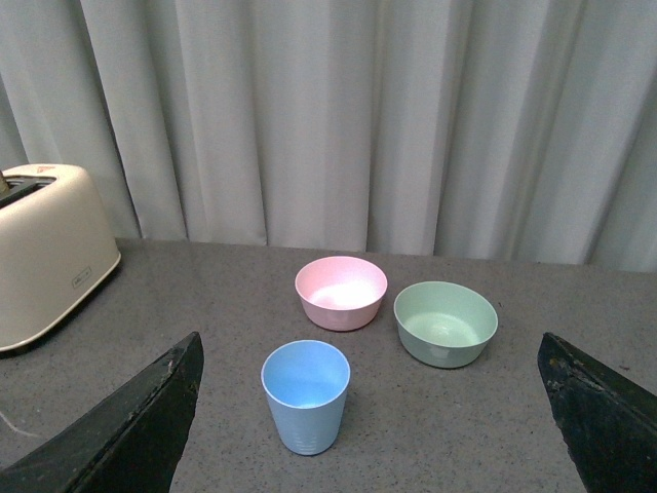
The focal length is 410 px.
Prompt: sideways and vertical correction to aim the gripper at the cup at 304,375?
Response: left 0.033 metres and down 0.237 metres

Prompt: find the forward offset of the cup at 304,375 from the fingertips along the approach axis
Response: 0.211 metres

